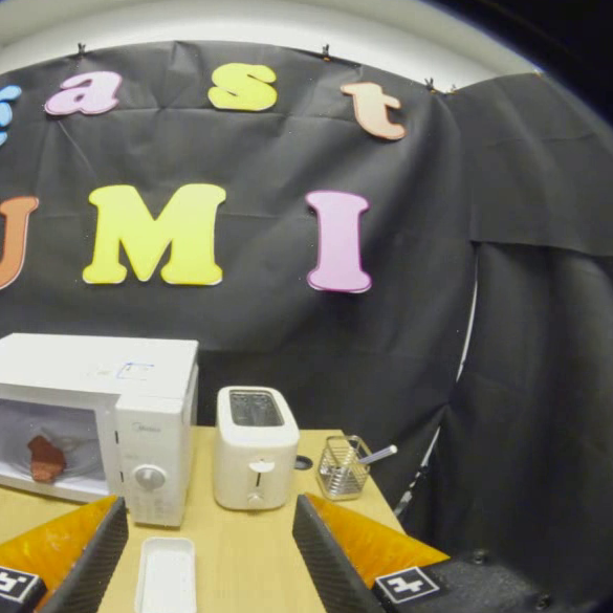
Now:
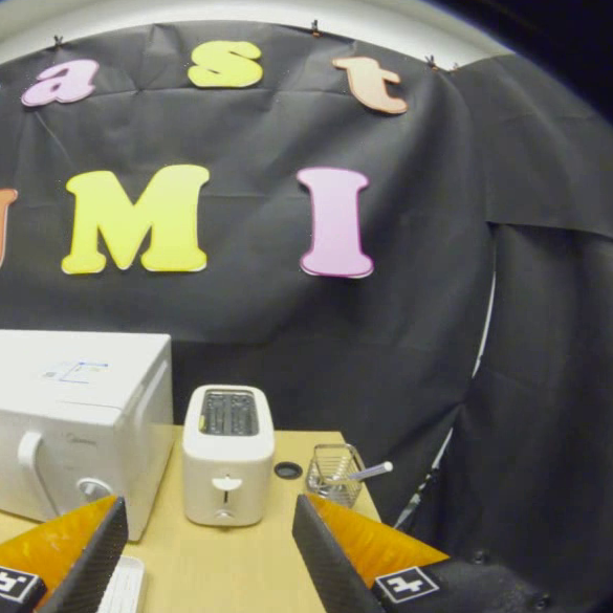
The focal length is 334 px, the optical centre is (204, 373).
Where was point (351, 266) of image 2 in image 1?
[352, 282]
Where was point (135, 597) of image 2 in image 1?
[184, 575]
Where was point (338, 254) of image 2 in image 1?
[341, 271]
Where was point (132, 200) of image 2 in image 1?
[153, 215]
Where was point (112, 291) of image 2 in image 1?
[131, 301]
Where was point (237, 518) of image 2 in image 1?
[267, 500]
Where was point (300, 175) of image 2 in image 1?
[308, 198]
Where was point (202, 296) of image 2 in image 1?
[217, 307]
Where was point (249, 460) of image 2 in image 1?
[281, 446]
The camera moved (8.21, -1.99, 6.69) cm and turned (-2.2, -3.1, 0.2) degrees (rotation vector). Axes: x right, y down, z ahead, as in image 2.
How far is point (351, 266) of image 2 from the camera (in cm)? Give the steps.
In image 1: (352, 282)
Lens distortion: too large to triangulate
Estimated depth ≈ 66.6 cm
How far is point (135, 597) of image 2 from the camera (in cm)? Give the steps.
In image 1: (184, 575)
Lens distortion: too large to triangulate
Estimated depth ≈ 30.8 cm
